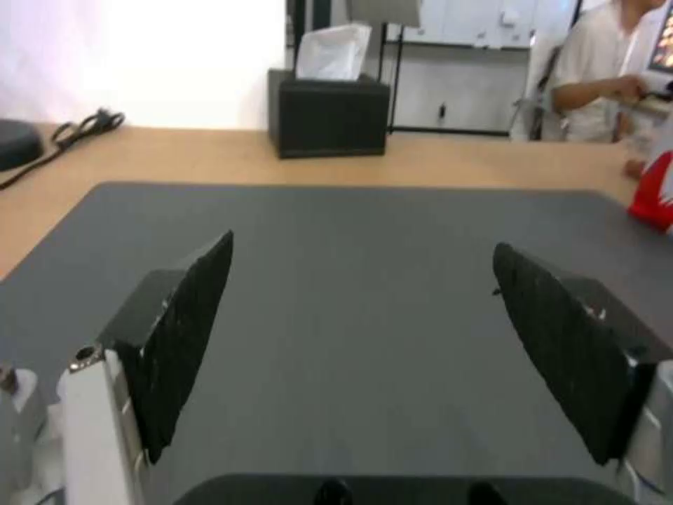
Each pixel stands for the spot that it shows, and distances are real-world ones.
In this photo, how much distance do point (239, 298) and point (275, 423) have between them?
11.1cm

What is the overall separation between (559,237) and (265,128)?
1.785 feet

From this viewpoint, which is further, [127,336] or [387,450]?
[387,450]

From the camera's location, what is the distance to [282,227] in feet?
1.33

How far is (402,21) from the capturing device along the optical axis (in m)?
1.68

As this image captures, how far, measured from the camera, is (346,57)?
606 mm

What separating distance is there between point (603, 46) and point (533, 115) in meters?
0.40

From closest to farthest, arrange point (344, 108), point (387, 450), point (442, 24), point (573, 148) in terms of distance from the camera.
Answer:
point (387, 450) → point (344, 108) → point (573, 148) → point (442, 24)

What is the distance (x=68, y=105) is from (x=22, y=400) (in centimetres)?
74.3

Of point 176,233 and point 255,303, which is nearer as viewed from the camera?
point 255,303

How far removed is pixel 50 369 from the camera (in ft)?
0.76

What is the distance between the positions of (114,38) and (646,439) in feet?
2.56

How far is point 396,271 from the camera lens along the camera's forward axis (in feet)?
1.17

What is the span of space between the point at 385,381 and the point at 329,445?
0.06 meters

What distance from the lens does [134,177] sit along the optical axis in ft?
1.58

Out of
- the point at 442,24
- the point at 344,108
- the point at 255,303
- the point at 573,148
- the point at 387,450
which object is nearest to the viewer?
the point at 387,450

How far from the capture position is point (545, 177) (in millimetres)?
633

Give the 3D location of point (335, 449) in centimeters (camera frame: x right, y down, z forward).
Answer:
(0.0, 9.1, 21.0)

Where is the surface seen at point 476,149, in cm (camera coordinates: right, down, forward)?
(30.7, -16.8, 73.7)

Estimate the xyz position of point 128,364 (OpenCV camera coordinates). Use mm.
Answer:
(-47, 19, 77)

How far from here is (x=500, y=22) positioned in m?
2.75

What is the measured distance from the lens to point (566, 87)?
5.860 feet
